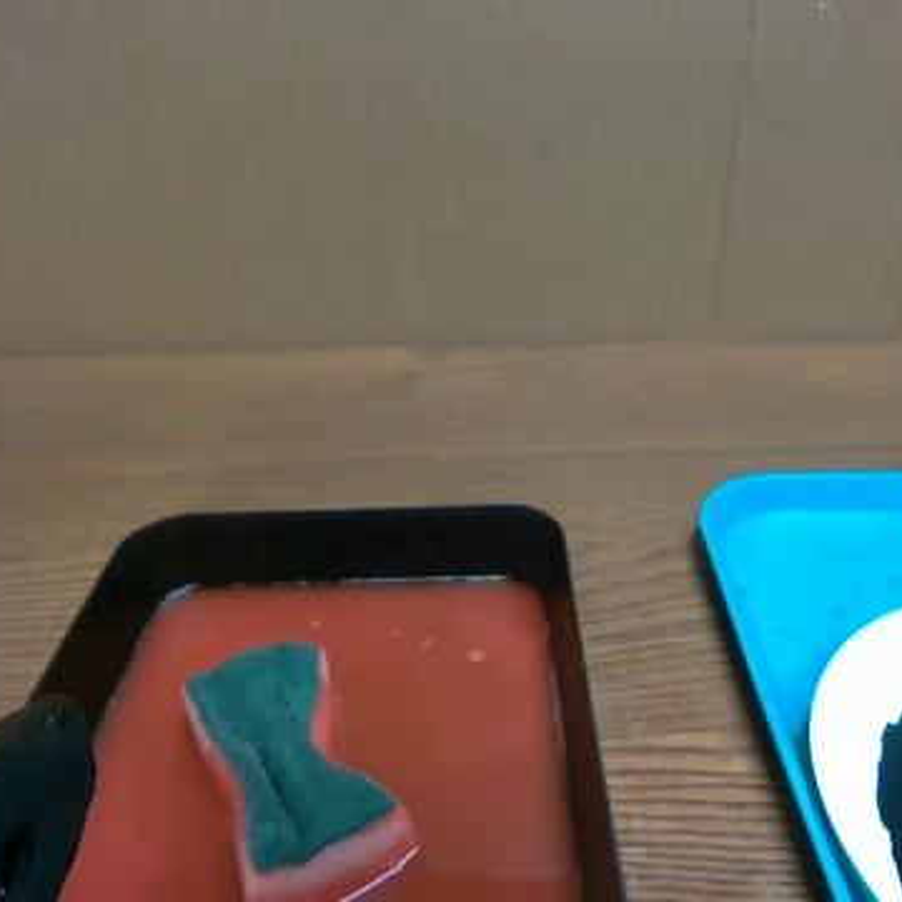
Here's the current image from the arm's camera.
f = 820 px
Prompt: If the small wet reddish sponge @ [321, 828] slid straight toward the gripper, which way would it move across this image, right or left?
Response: right

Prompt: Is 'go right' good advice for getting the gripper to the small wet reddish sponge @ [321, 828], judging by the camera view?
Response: no

